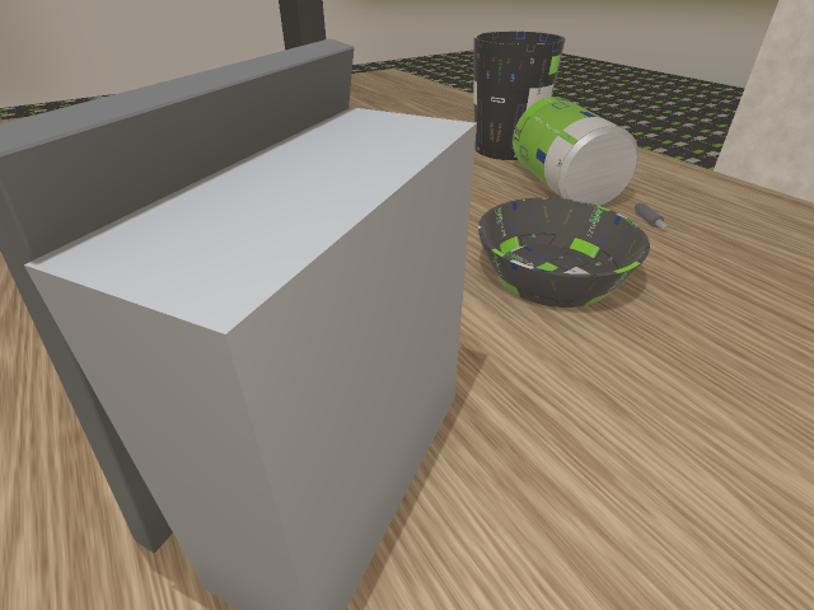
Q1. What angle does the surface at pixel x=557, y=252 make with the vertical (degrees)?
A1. 89°

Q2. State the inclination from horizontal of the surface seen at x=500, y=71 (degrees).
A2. 85°

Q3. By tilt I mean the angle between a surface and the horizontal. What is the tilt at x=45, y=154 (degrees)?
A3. 79°

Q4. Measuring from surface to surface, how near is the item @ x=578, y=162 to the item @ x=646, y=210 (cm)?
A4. 1.7 cm

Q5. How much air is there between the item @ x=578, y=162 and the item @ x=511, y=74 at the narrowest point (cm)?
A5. 2.2 cm

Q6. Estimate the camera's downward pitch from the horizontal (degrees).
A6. 37°

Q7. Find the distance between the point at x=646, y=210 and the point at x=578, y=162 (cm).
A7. 7.5 cm

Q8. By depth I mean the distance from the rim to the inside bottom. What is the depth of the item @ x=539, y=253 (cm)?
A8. 3.2 cm

